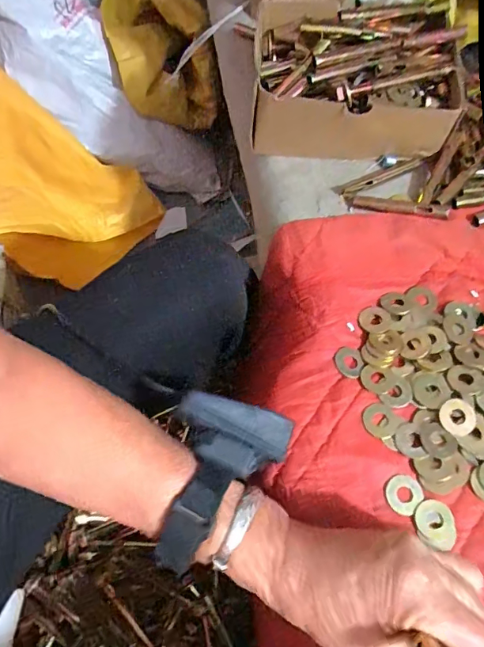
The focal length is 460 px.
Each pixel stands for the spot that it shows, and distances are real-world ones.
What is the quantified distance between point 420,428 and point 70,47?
0.954 meters

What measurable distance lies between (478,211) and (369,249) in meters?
0.116

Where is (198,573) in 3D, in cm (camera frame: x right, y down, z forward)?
(-4.2, 24.1, 44.6)

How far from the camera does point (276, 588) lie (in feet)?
0.802

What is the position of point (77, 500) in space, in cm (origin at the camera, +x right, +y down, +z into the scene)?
(-9.4, 10.1, 26.4)

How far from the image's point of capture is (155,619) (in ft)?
1.436

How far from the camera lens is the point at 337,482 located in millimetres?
310

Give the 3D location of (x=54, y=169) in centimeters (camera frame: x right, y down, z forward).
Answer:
(-37.5, -30.8, 91.7)

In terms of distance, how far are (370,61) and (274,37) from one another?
0.393ft

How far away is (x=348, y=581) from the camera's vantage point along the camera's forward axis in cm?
23.8

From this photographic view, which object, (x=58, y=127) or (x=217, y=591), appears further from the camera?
(x=58, y=127)

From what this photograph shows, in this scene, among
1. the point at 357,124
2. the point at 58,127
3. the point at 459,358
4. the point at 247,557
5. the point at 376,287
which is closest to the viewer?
the point at 247,557

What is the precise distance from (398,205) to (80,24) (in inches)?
32.16

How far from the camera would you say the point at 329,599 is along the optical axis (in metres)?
0.237

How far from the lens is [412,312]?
1.217ft

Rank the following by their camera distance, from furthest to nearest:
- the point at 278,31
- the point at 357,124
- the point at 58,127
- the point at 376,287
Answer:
the point at 58,127, the point at 278,31, the point at 357,124, the point at 376,287

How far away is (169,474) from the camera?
0.258m

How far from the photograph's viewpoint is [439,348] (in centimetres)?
34.8

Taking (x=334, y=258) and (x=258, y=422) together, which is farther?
(x=334, y=258)

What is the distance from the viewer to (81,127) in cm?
90.4

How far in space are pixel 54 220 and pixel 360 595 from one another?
0.748 m

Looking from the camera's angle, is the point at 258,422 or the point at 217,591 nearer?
the point at 258,422

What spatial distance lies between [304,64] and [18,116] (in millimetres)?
683
